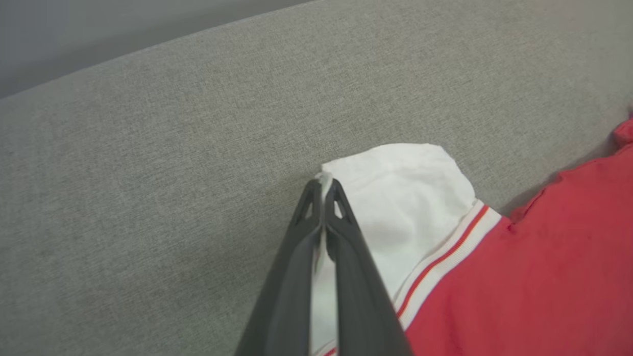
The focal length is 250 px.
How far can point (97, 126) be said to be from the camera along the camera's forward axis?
0.515ft

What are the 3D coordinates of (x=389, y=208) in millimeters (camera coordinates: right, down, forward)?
(47, 19, 162)

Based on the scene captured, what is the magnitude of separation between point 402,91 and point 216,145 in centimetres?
14.5

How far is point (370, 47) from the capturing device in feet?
0.666

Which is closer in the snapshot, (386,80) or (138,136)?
(138,136)

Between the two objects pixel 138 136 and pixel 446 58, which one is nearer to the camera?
pixel 138 136

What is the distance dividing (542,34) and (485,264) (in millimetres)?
248

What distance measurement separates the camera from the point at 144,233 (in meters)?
0.145

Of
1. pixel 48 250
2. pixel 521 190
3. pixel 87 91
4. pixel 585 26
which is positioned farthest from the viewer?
pixel 585 26

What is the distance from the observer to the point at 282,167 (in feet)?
0.543

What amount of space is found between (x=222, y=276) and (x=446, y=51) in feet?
0.813

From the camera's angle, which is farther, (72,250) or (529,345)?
(529,345)

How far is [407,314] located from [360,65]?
0.179 meters

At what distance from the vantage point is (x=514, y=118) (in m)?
0.205

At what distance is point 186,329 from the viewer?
13.9 cm

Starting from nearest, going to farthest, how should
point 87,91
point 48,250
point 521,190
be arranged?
point 48,250
point 87,91
point 521,190

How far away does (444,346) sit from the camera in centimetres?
15.6

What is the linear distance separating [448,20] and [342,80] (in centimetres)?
13.3

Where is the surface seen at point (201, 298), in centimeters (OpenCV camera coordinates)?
(-6.5, 6.9, 14.3)

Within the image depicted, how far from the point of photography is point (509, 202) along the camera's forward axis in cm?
18.6

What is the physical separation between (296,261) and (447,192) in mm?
138

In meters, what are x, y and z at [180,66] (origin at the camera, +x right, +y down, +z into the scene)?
(-0.099, -0.082, 0.177)

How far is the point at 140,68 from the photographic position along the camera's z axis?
173 mm
